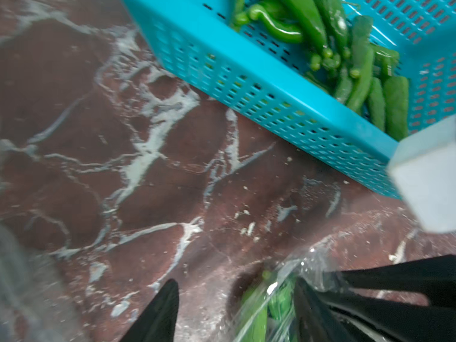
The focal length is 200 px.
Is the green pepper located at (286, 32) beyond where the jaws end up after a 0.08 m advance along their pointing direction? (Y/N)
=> Y.
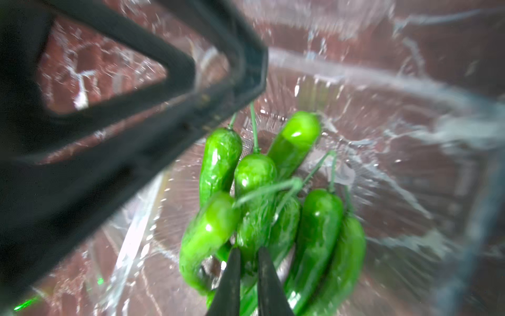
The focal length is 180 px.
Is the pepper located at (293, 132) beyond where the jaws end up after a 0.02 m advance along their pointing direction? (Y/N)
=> Y.
